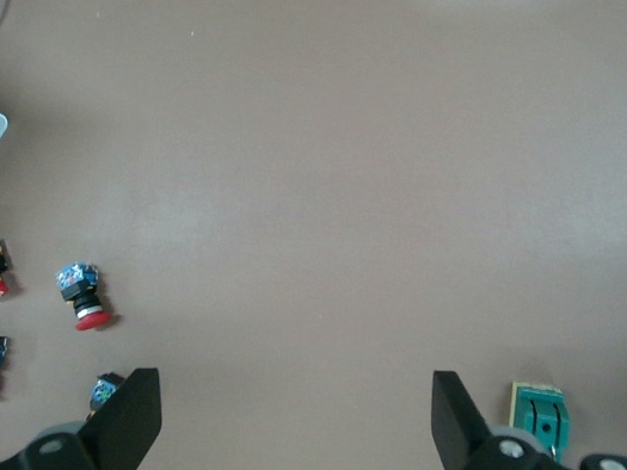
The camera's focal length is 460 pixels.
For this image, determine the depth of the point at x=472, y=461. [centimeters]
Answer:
10.2 centimeters
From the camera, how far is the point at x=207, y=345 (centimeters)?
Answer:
54.9 centimeters
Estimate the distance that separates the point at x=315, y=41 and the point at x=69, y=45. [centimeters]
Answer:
33.0 centimeters
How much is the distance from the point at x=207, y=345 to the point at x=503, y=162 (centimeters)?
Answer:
39.8 centimeters
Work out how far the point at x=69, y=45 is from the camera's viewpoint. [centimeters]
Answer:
60.8 centimeters
